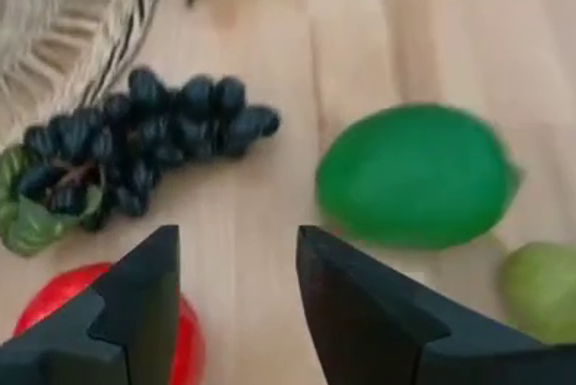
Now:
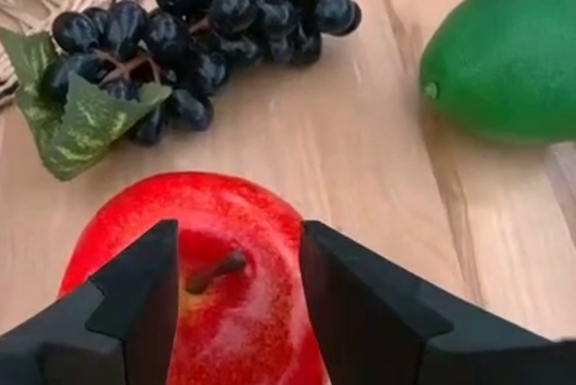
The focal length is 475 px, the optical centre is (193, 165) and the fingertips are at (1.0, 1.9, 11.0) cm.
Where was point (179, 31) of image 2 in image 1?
[114, 147]
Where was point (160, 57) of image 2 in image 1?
[105, 162]
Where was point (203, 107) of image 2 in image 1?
[139, 201]
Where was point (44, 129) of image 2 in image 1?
[14, 220]
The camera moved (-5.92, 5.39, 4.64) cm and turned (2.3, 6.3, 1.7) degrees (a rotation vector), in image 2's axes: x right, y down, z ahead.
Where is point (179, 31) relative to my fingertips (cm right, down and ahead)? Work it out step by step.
Match in image 1: (114, 147)
Lens distortion: small
Corrected for the turn = (114, 147) rotated by (-2.3, -6.3, -1.7) degrees = (59, 169)
Parallax in y = 169 - 31 = 138 px
Pixels from centre = 169 - 165 = 4 px
Depth = (focal length · move down - pixels from centre · move ahead) / parallax = (475 · 5.39 - 4 · 4.64) / 138 = (2560.25 - 18.56) / 138 = 2541.69 / 138 = 18.4 cm
Right of the camera = (x - centre x) · depth / focal length = (179 - 193) · 18.4 / 475 = -0.5 cm
Down from the camera = (y - centre y) · depth / focal length = (31 - 165) · 18.4 / 475 = -5.2 cm
From the fingertips = (right, down, depth) - fingertips = (-0.5, -5.2, 18.4) - (1.0, 1.9, 11.0) = (-1.5, -7.1, 7.4) cm
Between the fingers? no
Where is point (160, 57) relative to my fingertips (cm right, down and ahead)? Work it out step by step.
Match in image 1: (105, 162)
Lens distortion: small
Corrected for the turn = (105, 162) rotated by (-2.3, -6.3, -1.7) degrees = (50, 185)
Parallax in y = 185 - 57 = 128 px
Pixels from centre = 185 - 165 = 20 px
Depth = (focal length · move down - pixels from centre · move ahead) / parallax = (475 · 5.39 - 20 · 4.64) / 128 = (2560.25 - 92.8) / 128 = 2467.45 / 128 = 19.3 cm
Right of the camera = (x - centre x) · depth / focal length = (160 - 193) · 19.3 / 475 = -1.3 cm
Down from the camera = (y - centre y) · depth / focal length = (57 - 165) · 19.3 / 475 = -4.4 cm
From the fingertips = (right, down, depth) - fingertips = (-1.3, -4.4, 19.3) - (1.0, 1.9, 11.0) = (-2.3, -6.3, 8.3) cm
Between the fingers? no
